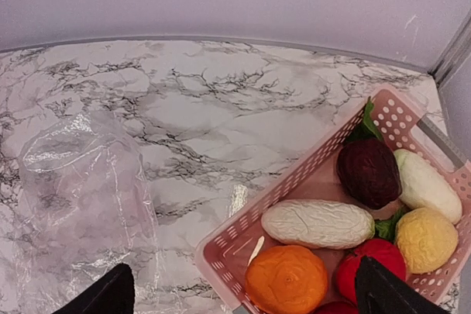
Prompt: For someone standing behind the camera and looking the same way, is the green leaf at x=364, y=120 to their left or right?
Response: right

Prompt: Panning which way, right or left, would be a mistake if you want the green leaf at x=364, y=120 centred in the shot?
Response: left

